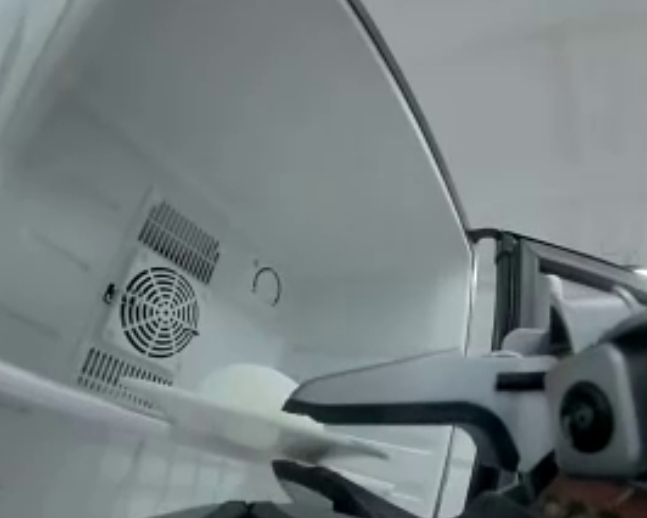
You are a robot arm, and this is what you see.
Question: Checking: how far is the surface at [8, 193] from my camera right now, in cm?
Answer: Close to 20.4cm.

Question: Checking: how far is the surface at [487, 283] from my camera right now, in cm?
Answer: Close to 36.3cm.

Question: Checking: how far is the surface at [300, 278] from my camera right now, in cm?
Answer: Close to 46.3cm.

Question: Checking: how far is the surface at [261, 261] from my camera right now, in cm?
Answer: Close to 41.8cm.

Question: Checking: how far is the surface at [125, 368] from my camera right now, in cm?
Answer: Close to 25.9cm.

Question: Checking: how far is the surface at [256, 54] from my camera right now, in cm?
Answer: Close to 22.6cm.

